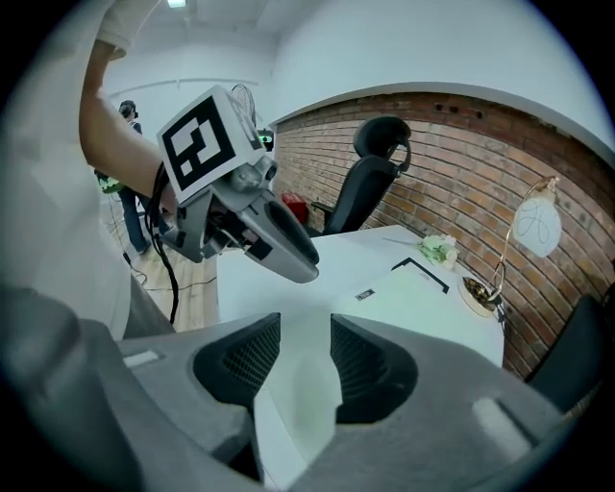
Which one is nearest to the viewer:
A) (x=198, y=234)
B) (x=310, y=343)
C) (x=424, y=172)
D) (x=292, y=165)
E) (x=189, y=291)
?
(x=198, y=234)

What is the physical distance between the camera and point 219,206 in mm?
100

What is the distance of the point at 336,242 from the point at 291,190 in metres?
1.57

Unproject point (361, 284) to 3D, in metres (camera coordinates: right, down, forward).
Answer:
(0.124, 0.092, 0.296)

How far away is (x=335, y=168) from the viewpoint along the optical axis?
1059mm

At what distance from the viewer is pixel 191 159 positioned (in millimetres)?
74

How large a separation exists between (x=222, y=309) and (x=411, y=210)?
838mm

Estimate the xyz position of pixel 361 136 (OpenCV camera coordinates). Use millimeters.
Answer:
(168, -310, 355)

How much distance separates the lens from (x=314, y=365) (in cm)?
15.9

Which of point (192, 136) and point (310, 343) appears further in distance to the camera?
point (310, 343)

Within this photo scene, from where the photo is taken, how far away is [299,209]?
146.7 cm

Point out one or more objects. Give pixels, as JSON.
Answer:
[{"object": "folder", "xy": [412, 294]}]

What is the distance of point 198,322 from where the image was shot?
30.88 inches

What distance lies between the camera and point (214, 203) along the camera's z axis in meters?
0.10

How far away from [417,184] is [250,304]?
0.82 meters

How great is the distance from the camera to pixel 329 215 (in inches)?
40.03

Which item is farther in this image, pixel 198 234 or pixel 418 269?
pixel 418 269

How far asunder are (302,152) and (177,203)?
1.68 metres
